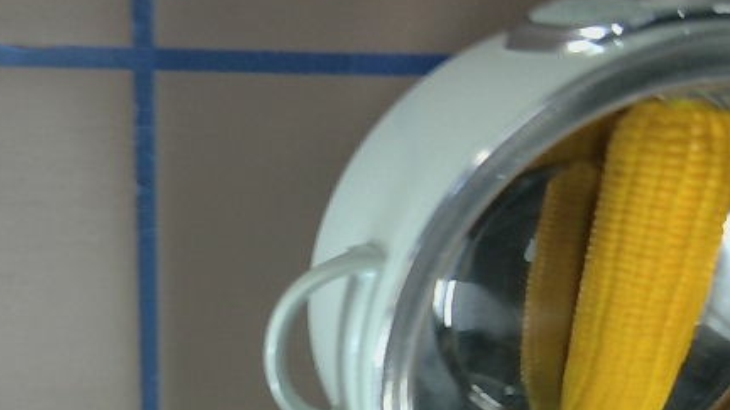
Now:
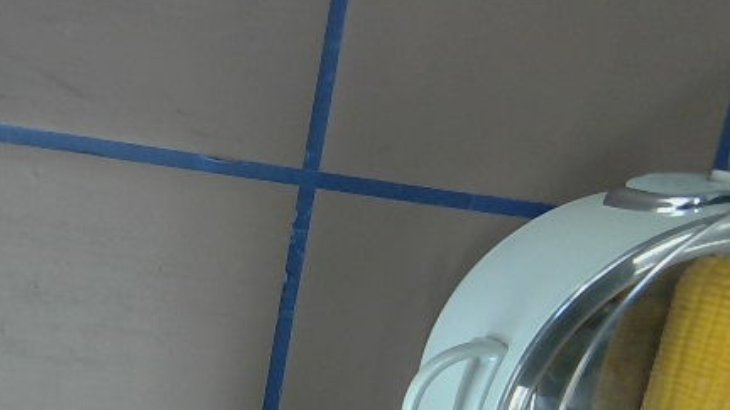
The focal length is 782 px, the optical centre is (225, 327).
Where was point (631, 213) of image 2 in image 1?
[536, 56]
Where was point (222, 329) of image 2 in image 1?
[72, 261]
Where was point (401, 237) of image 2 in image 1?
[272, 118]
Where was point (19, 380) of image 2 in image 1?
out of view
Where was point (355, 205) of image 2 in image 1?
[209, 84]
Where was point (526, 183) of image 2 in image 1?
[421, 27]
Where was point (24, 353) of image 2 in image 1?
out of view
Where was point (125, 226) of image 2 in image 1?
out of view
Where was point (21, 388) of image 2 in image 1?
out of view
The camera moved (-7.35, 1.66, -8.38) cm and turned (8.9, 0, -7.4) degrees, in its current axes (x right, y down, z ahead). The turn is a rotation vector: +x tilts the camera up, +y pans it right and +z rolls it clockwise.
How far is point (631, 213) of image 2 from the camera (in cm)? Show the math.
Same point in image 1: (536, 56)
Lens distortion: small
With the camera's turn undone = (536, 56) rotated by (-8.9, 0, 7.4) degrees = (548, 226)
Disparity in x = 548 − 631 = -83 px
Pixels from centre = 548 − 225 = 323 px
Depth = (focal length × move right − pixels from centre × move ahead) ÷ disparity = (782 × (-7.35) − 323 × (-8.38)) ÷ (-83) = (-5747.7 − (-2706.74)) ÷ (-83) = -3040.96 ÷ (-83) = 36.6 cm
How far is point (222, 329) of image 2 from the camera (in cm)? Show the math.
Same point in image 1: (72, 261)
Lens distortion: small
With the camera's turn undone = (72, 261) rotated by (-8.9, 0, 7.4) degrees = (74, 363)
Disparity in x = 74 − 222 = -148 px
Pixels from centre = 74 − 225 = -151 px
Depth = (focal length × move right − pixels from centre × move ahead) ÷ disparity = (782 × (-7.35) − (-151) × (-8.38)) ÷ (-148) = (-5747.7 − 1265.38) ÷ (-148) = -7013.08 ÷ (-148) = 47.4 cm
